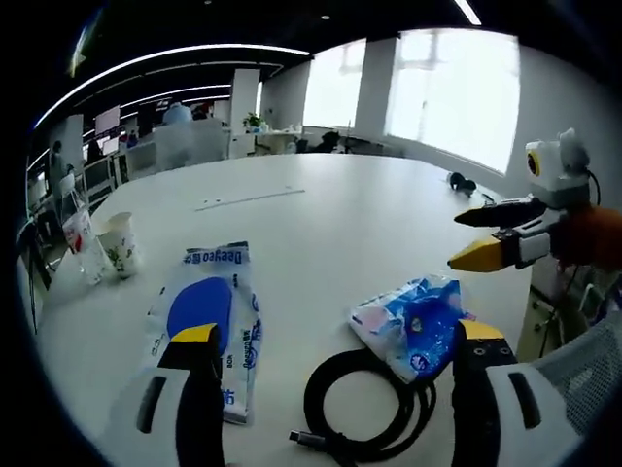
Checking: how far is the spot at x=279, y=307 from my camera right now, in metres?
0.214 metres.
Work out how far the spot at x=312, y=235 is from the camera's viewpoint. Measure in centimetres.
35.1 centimetres.
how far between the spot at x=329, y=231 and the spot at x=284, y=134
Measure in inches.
128.6 inches.
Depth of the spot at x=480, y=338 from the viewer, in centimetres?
7.2 centimetres.
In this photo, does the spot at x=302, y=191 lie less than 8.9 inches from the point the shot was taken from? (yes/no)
No.
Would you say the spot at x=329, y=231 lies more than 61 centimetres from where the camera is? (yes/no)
No.
